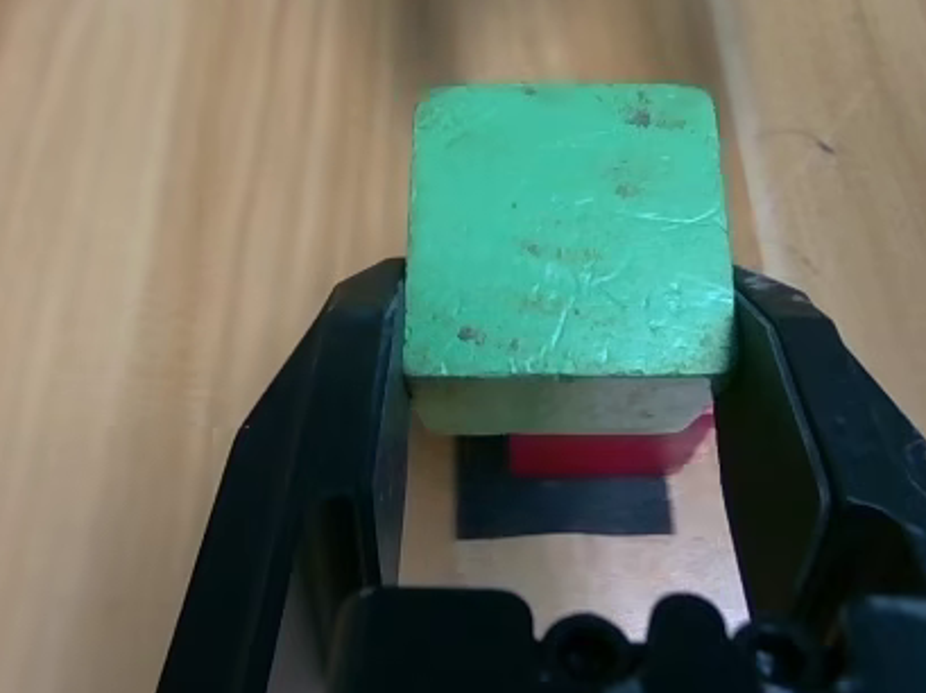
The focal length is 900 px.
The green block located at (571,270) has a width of 3.9 cm.
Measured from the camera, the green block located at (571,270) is 10.8 cm away.
